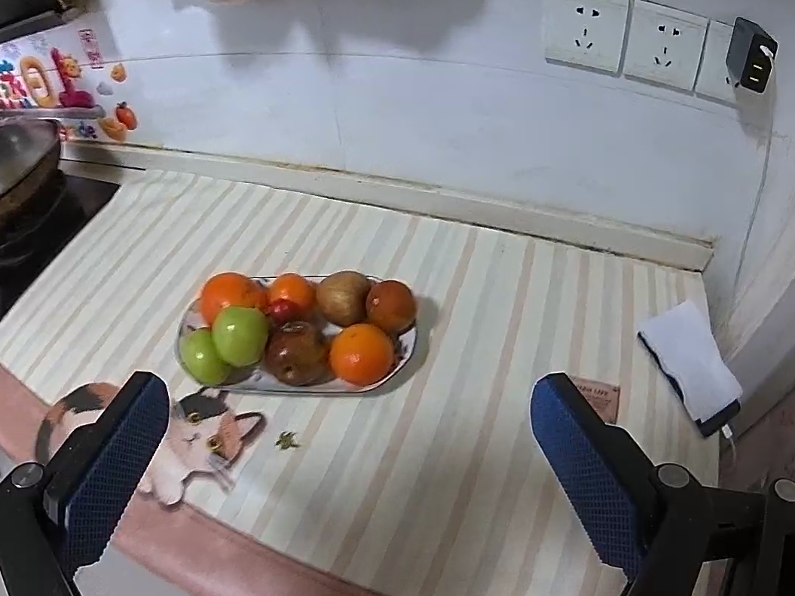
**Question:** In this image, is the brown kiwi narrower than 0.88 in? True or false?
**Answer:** False.

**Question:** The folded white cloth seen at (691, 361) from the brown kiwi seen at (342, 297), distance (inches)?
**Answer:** 16.2 in.

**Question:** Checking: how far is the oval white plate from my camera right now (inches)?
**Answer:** 18.9 in.

